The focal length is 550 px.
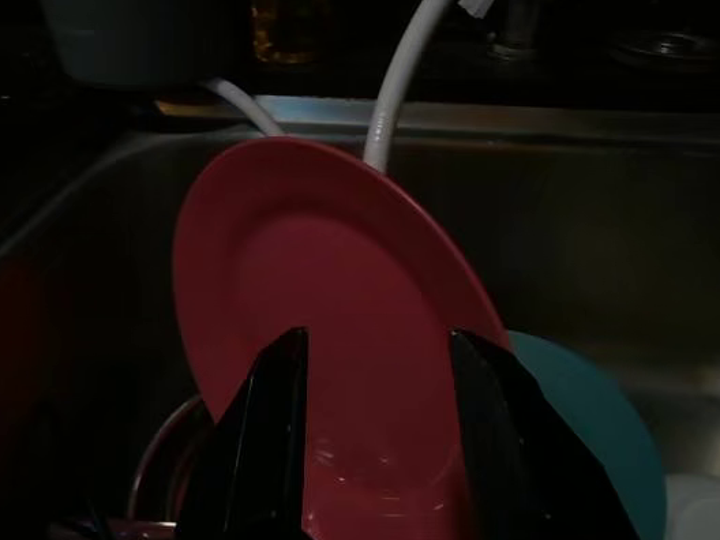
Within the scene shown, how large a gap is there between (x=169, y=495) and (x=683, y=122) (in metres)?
0.406

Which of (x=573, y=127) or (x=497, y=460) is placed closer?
(x=497, y=460)

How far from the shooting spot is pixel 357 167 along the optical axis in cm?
18.5

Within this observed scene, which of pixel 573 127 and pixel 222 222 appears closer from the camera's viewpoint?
pixel 222 222

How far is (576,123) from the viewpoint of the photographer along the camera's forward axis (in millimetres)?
370

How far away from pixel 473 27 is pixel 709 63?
16.3 centimetres

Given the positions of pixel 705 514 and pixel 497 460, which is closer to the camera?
pixel 497 460

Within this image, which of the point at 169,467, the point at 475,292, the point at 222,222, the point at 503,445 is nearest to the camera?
the point at 503,445

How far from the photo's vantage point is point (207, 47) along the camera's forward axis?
1.112ft

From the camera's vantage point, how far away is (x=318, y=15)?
374 millimetres

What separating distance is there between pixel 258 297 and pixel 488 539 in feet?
0.703

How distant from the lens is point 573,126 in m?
0.369

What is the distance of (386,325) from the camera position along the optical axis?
0.220m

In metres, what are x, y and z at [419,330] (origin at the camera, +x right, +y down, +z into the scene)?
(0.022, 0.022, 0.208)

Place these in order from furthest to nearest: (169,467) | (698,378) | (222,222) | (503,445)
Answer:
(698,378) → (169,467) → (222,222) → (503,445)

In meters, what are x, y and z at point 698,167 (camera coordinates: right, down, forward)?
(0.221, -0.067, 0.368)

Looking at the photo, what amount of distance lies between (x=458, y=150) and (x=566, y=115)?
0.075 metres

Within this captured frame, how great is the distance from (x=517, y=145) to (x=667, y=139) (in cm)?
9.9

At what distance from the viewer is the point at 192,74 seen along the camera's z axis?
1.112 feet

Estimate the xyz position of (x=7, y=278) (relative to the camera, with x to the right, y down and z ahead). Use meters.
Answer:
(-0.165, 0.004, 0.248)

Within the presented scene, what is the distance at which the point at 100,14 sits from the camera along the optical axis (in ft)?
0.997

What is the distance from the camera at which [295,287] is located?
0.254 meters

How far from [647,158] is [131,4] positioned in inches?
13.12
